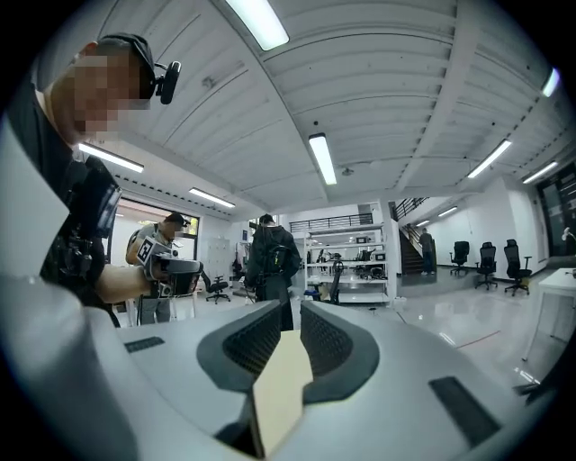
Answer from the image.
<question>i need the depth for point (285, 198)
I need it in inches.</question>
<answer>~150.2 inches</answer>
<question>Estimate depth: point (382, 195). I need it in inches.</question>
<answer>~124.2 inches</answer>
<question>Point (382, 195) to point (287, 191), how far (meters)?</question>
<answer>~2.553 meters</answer>
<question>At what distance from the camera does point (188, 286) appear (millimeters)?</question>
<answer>~291 millimeters</answer>
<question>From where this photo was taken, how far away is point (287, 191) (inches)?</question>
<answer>~133.5 inches</answer>
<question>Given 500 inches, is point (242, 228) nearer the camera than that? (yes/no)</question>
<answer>yes</answer>
